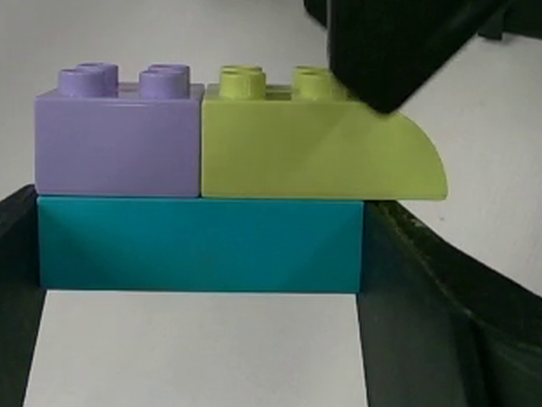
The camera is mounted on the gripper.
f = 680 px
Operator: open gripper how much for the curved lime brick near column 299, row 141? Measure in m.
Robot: 0.024 m
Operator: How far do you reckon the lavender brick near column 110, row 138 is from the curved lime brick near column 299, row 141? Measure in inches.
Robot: 1.4 in
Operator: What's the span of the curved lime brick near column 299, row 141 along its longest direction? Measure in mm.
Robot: 41 mm
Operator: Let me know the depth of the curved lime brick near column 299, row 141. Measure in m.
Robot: 0.127 m
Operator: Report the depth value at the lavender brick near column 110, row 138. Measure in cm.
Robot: 12.7 cm
